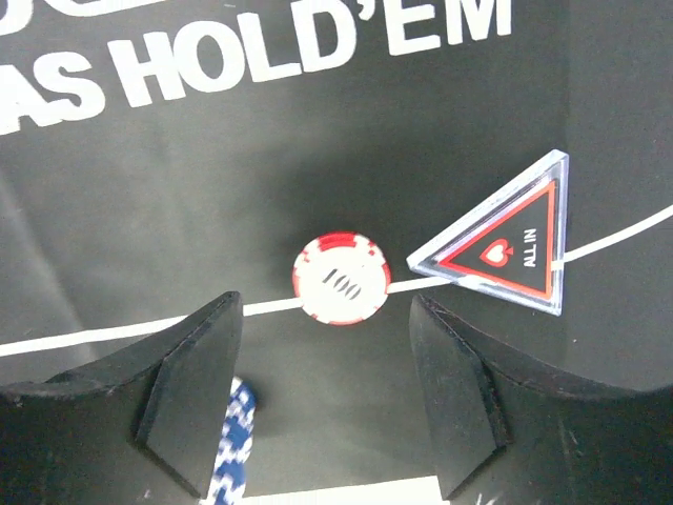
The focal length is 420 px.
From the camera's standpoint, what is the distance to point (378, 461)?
0.232 meters

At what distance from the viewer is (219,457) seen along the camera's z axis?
0.173m

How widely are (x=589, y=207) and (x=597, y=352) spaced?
0.258ft

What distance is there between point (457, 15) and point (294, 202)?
0.088 m

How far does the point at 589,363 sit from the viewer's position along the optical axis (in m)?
0.203

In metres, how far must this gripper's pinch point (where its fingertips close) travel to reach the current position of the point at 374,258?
0.034

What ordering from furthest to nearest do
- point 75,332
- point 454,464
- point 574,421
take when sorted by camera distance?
point 75,332 → point 454,464 → point 574,421

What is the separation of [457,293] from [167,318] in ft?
0.436

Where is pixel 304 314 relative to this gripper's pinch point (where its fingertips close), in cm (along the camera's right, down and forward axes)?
(-1.1, 1.0, 4.0)

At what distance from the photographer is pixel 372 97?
0.494ft

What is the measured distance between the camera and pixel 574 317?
0.629ft

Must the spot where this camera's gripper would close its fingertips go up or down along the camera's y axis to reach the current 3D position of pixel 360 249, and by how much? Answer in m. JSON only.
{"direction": "up", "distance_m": 0.019}

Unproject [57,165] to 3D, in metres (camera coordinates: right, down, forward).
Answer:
(-0.108, -0.033, 0.160)

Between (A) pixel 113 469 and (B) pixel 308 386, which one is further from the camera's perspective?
(B) pixel 308 386

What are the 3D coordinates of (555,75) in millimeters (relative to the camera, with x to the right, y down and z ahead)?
(80, -63, 148)

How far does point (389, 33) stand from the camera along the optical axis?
0.142 meters

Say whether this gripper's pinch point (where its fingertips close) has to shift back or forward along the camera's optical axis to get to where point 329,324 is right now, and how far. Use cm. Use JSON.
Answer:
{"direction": "forward", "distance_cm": 4.3}

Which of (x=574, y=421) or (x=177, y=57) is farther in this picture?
(x=177, y=57)

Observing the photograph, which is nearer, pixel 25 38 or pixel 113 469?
pixel 113 469

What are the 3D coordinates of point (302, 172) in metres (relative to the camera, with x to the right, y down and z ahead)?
(-0.012, -0.031, 0.162)

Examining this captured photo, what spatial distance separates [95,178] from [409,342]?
0.502ft

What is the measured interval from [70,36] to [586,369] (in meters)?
0.263

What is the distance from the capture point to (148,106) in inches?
5.96

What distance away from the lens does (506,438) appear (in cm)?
7.3

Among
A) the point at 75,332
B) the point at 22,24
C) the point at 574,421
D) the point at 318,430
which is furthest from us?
the point at 318,430

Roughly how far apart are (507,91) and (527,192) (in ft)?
0.127

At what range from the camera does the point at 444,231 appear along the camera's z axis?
172mm
